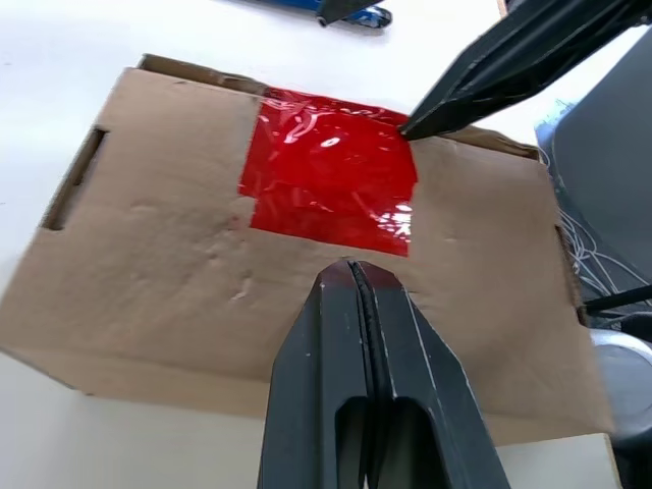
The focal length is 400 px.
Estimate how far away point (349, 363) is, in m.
0.061
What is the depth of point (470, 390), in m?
0.060
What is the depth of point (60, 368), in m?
0.091
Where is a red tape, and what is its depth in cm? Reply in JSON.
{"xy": [329, 173], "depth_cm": 11.6}
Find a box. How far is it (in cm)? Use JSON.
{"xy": [150, 294], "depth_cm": 8.9}
